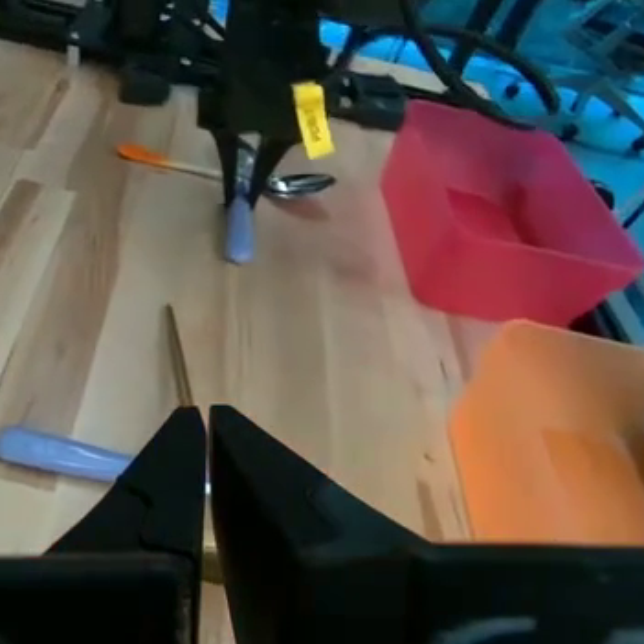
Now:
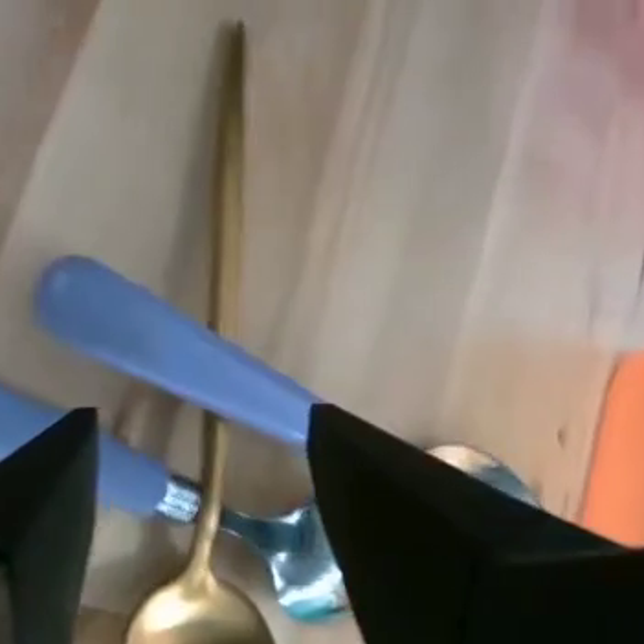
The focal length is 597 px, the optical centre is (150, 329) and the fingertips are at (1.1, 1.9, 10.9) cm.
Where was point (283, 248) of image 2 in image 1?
[213, 387]
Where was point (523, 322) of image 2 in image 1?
[370, 403]
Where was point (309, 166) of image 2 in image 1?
[216, 353]
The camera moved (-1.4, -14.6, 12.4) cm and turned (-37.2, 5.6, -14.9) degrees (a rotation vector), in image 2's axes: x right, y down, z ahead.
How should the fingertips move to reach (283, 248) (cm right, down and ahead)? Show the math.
In image 1: (213, 387)
Lens distortion: small
Corrected for the turn = (213, 387) rotated by (37.2, -5.6, 14.9) degrees = (196, -23)
Disparity in y = -23 - 248 = -271 px
Pixels from centre = -23 - 329 = -352 px
Depth = (focal length * move down - pixels from centre * move ahead) / disparity = (597 * (-14.6) - (-352) * 12.4) / (-271) = (-8716.2 - (-4364.8)) / (-271) = -4351.4 / (-271) = 16.1 cm
Right of the camera = (x - centre x) * depth / focal length = (283 - 150) * 16.1 / 597 = 3.6 cm
Down from the camera = (y - centre y) * depth / focal length = (248 - 329) * 16.1 / 597 = -2.2 cm
From the fingertips = (right, down, depth) - fingertips = (3.6, -2.2, 16.1) - (1.1, 1.9, 10.9) = (2.5, -4.1, 5.2) cm
Between the fingers? no
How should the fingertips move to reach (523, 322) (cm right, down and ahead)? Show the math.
In image 1: (370, 403)
Lens distortion: small
Corrected for the turn = (370, 403) rotated by (37.2, -5.6, 14.9) degrees = (351, 48)
Disparity in y = 48 - 322 = -274 px
Pixels from centre = 48 - 329 = -281 px
Depth = (focal length * move down - pixels from centre * move ahead) / disparity = (597 * (-14.6) - (-281) * 12.4) / (-274) = (-8716.2 - (-3484.4)) / (-274) = -5231.8 / (-274) = 19.1 cm
Right of the camera ≈ 12.1 cm
Down from the camera ≈ -0.2 cm
From the fingertips = (right, down, depth) - fingertips = (12.1, -0.2, 19.1) - (1.1, 1.9, 10.9) = (11.0, -2.1, 8.2) cm
Between the fingers? no
